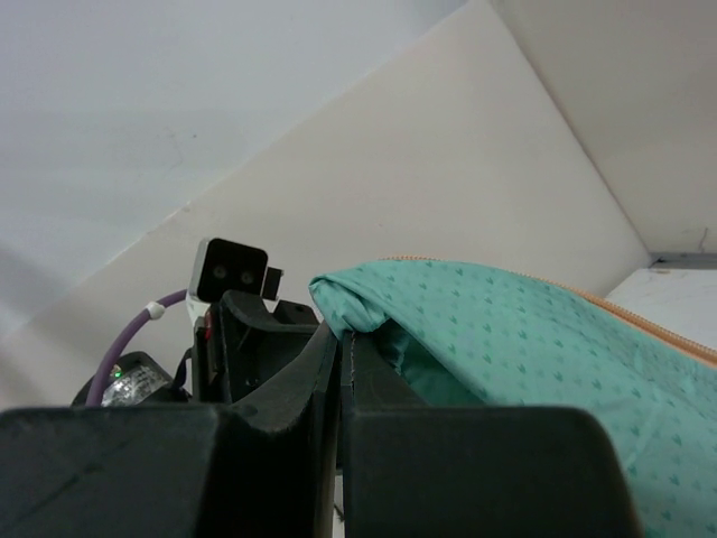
1. Let me know the depth of point (573, 243). A rough figure will do.
79 centimeters
2. distance camera point (625, 83)
A rough figure will do.
65 centimeters
3. For this image, determine the depth of point (646, 47). A rough figure will do.
59 centimeters
4. Which would the camera see as farther away: point (126, 402) or point (244, 85)?
point (244, 85)
